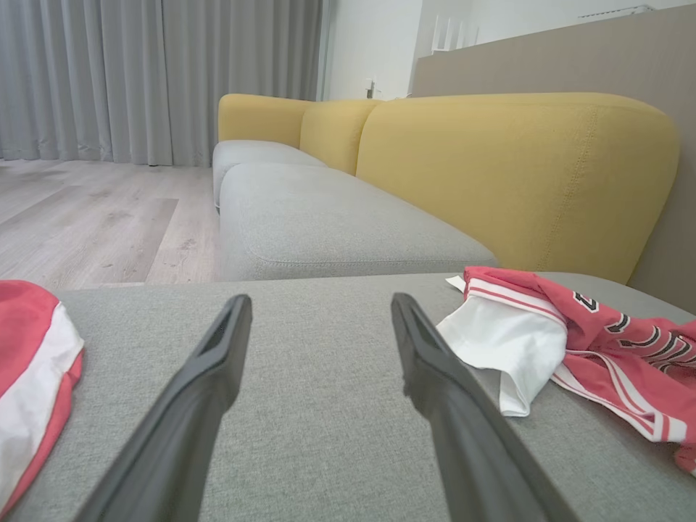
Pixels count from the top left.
checking depth order, the spot at pixel (144,188) or the spot at pixel (299,167) nearer the camera? Answer in a sentence.
In the comparison between the spot at pixel (144,188) and the spot at pixel (299,167), the closer to the camera is the spot at pixel (299,167).
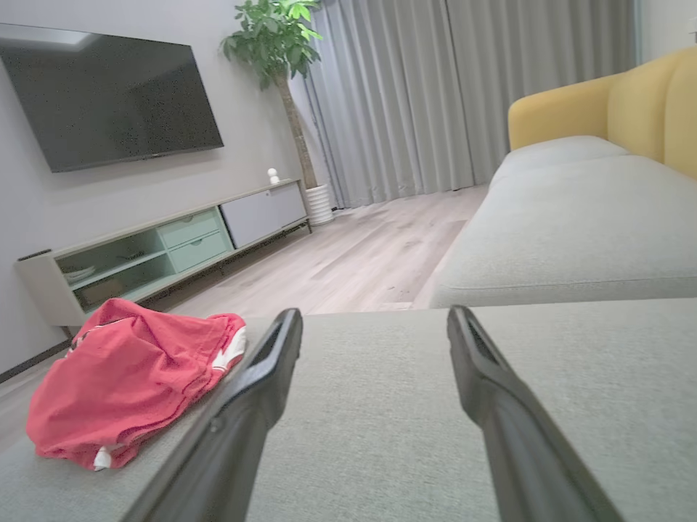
checking depth order, the spot at pixel (416,159) or the spot at pixel (134,264) nearer the camera? Answer in a sentence.
In the comparison between the spot at pixel (416,159) and the spot at pixel (134,264), the closer to the camera is the spot at pixel (134,264).
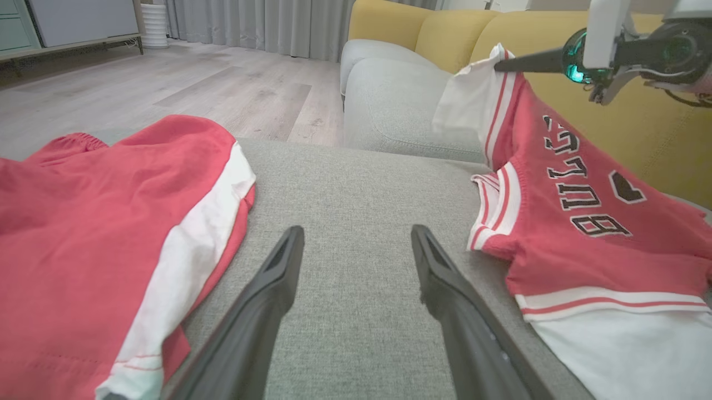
checking depth order, the spot at pixel (609,134) or the spot at pixel (649,70) nearer the camera? Answer in a sentence.
In the comparison between the spot at pixel (609,134) and the spot at pixel (649,70), the closer to the camera is the spot at pixel (649,70).
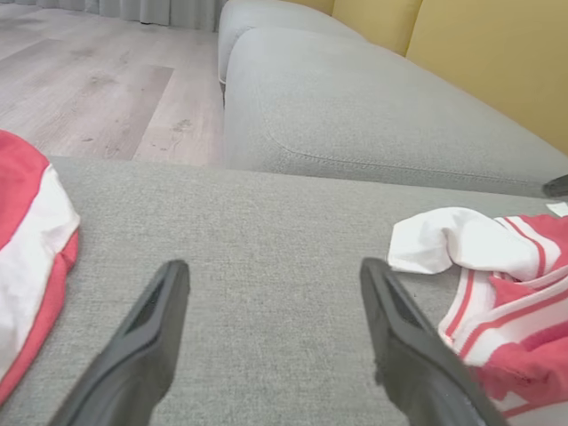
checking depth order, the spot at pixel (252,177) or the spot at pixel (139,321) nearer the camera? Answer in a sentence.
In the comparison between the spot at pixel (252,177) and the spot at pixel (139,321), the closer to the camera is the spot at pixel (139,321).
